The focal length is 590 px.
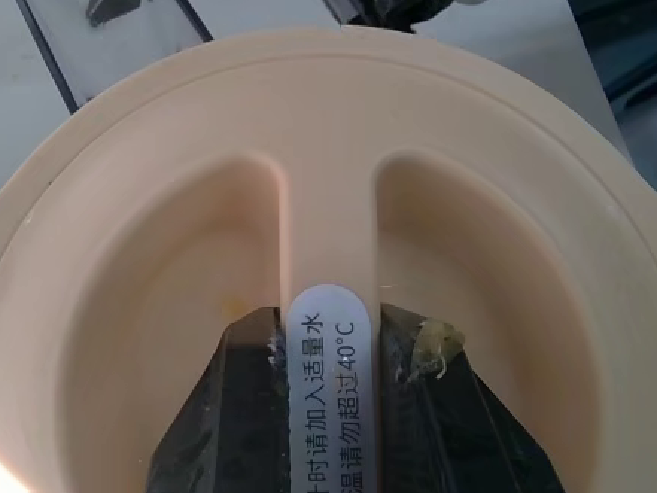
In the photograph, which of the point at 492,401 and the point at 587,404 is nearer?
the point at 492,401

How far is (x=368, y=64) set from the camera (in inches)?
4.51

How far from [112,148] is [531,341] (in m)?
0.085

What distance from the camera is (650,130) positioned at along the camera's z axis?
0.436 meters

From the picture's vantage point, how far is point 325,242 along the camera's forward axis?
99 millimetres

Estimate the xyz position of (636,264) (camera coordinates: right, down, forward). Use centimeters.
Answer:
(5.3, 0.3, 10.7)

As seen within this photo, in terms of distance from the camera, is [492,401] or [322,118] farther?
[322,118]

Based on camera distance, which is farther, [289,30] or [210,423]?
[289,30]

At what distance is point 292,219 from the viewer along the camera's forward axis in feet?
0.334

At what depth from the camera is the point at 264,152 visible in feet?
0.350

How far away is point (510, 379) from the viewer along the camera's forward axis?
0.386 feet

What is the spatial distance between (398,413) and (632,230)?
5.8 cm

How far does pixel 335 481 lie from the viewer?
0.277 ft

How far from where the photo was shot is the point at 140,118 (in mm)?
104

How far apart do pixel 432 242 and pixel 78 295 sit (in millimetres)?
70

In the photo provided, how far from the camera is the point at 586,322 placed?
105 millimetres

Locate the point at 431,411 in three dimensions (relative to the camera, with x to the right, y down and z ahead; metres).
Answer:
(0.012, 0.020, 0.071)

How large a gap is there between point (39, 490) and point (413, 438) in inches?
2.35

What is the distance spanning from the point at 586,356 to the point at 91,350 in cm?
8.6

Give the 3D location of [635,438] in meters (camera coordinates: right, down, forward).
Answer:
(0.049, 0.031, 0.098)
